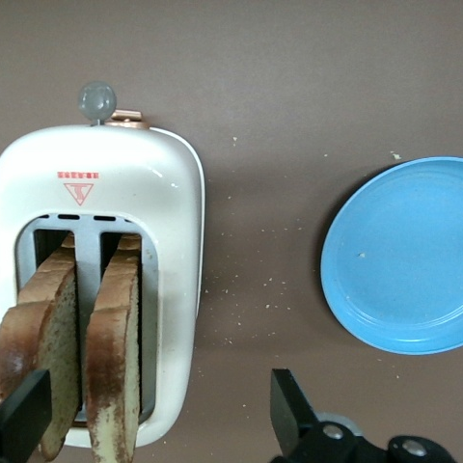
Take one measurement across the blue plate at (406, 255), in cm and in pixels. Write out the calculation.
Actual span ≈ 19.1 cm
Edges: (406, 163), (406, 353)
Apparent span = 353 − 163 = 190 px
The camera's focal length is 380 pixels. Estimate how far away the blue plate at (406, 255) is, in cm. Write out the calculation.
Distance = focal length × actual span ÷ apparent span = 380 × 19.1 ÷ 190 = 38.2 cm
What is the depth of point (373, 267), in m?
0.375
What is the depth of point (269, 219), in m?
0.376
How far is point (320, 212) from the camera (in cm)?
37.1
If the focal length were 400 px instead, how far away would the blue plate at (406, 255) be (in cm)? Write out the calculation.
Distance = focal length × actual span ÷ apparent span = 400 × 19.1 ÷ 190 = 40.2 cm
